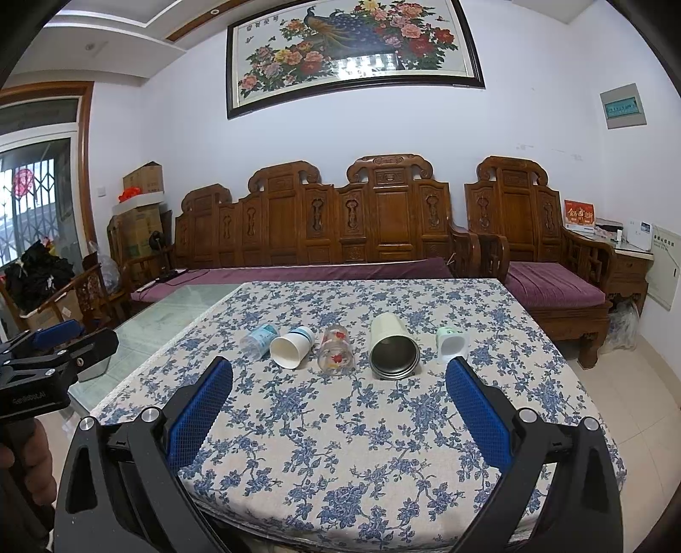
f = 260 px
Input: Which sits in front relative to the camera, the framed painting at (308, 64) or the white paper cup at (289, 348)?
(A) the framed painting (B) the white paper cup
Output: (B)
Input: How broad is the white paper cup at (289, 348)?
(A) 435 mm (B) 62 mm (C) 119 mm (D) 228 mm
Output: (B)
